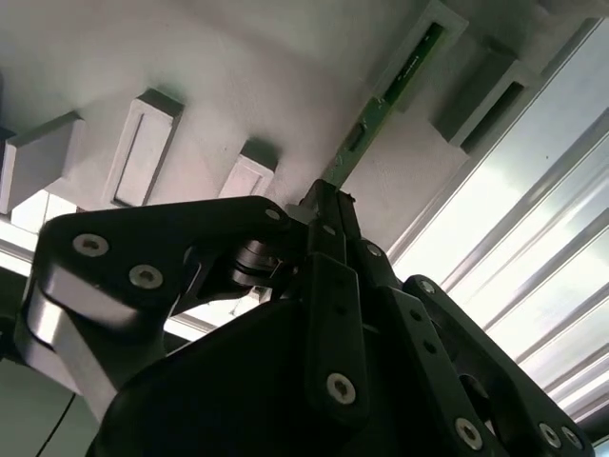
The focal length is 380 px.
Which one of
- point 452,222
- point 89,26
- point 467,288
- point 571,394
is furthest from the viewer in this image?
point 571,394

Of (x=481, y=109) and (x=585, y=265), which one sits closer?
(x=481, y=109)

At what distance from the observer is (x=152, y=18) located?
14.5 cm

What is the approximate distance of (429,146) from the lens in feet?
0.551

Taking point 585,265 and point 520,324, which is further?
point 520,324

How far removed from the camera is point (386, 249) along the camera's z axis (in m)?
0.199

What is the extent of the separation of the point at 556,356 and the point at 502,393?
19.4 cm

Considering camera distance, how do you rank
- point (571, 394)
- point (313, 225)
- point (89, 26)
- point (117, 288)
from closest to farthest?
point (117, 288), point (313, 225), point (89, 26), point (571, 394)

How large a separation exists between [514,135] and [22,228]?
26.1cm

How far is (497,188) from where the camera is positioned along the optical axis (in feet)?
0.600

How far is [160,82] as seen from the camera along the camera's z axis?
0.157 m

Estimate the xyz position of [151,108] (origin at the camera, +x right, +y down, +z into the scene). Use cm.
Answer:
(-6.1, -4.8, 15.2)

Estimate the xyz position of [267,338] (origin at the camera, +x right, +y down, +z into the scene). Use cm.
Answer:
(-0.7, 2.3, 7.8)

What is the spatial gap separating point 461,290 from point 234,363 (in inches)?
7.20

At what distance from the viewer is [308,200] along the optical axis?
158 mm

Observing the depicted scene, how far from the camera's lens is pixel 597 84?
0.157 meters

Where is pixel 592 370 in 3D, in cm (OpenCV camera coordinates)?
(19.3, 9.7, 24.8)

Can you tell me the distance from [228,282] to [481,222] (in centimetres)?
14.3

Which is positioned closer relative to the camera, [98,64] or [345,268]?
[345,268]

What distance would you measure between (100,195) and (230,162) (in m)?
0.071

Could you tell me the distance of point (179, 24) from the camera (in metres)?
0.145

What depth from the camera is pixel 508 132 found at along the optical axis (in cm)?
16.9
